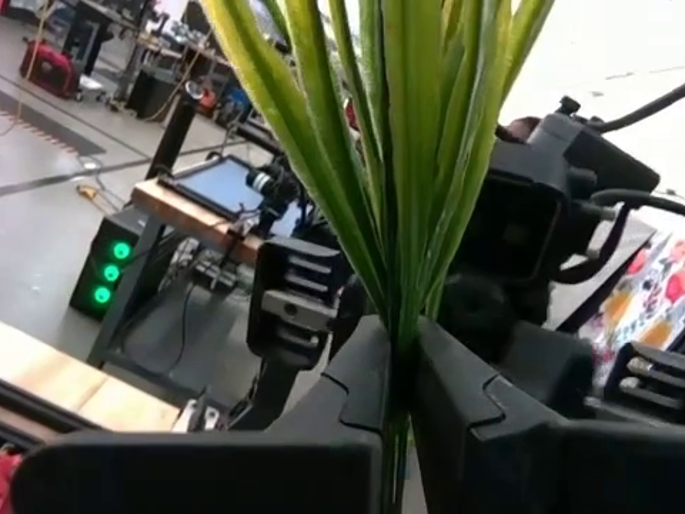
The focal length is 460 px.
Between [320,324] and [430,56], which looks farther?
[320,324]

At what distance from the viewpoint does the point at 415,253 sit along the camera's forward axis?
96mm

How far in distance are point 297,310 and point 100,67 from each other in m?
5.82

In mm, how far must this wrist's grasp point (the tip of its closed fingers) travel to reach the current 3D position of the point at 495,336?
86

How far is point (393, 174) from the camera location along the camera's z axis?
92 millimetres

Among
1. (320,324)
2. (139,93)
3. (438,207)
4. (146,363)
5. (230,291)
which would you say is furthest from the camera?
(139,93)

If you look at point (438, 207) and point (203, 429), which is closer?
point (438, 207)

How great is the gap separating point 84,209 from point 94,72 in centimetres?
282.5

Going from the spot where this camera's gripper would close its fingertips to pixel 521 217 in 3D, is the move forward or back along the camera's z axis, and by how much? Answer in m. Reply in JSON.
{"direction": "forward", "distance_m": 0.068}

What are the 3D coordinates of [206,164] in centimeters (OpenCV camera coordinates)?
(-58.9, -39.8, 202.4)

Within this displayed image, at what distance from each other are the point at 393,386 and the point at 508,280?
115 millimetres

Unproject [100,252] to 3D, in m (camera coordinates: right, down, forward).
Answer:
(-1.033, -0.021, 2.000)

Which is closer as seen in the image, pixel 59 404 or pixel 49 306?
pixel 59 404

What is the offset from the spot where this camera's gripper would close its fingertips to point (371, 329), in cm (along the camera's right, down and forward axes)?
(-0.7, -0.5, -1.4)

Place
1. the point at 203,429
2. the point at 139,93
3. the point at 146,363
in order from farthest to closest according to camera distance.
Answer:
the point at 139,93, the point at 146,363, the point at 203,429

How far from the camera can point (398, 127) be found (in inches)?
3.47

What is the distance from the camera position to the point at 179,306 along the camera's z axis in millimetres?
2239

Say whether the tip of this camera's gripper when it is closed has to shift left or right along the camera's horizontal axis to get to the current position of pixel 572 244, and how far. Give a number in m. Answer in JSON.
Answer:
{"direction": "right", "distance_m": 0.080}

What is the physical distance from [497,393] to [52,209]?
3.24m

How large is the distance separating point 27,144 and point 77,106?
59.56 inches

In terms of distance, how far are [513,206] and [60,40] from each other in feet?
19.11

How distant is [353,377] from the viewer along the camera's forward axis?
73 millimetres

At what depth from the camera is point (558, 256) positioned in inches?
7.17

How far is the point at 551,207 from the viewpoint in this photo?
0.17 m

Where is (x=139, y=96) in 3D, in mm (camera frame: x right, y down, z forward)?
(-2238, -1769, 5151)

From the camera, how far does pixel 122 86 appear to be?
507.0 centimetres

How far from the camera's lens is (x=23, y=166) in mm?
3065
